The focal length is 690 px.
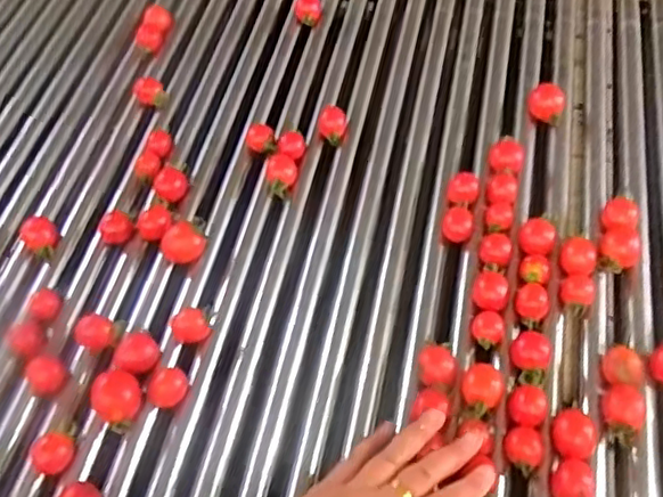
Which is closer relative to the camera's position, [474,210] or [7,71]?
[474,210]

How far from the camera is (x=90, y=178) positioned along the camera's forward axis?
25.32 inches

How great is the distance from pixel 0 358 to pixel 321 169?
30.7 cm

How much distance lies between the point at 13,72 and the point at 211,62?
0.701 feet

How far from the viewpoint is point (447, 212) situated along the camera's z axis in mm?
570

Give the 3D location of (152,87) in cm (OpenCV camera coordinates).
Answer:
(-17.6, -15.8, 67.7)

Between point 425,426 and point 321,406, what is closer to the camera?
point 425,426

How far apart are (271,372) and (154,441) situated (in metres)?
0.10

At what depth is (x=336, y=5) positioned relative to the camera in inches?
29.28

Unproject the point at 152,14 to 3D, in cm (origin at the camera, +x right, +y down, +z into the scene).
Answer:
(-19.0, -24.8, 73.1)

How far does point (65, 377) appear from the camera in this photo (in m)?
0.52

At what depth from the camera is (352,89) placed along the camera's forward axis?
2.227ft

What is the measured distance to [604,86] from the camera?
2.160 feet

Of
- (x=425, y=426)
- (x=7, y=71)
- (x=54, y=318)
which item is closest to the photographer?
(x=425, y=426)

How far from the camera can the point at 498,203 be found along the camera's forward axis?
570 millimetres

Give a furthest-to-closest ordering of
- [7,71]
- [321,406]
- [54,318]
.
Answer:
[7,71] → [54,318] → [321,406]

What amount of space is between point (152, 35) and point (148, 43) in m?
0.01

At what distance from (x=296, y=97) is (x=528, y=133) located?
223mm

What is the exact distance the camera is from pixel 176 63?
706 millimetres

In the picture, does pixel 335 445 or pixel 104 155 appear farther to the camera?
pixel 104 155

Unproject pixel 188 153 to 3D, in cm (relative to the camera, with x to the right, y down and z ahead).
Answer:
(-13.4, -8.9, 64.5)

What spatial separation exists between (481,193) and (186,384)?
291mm

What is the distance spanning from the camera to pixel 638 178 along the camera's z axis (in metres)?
0.59
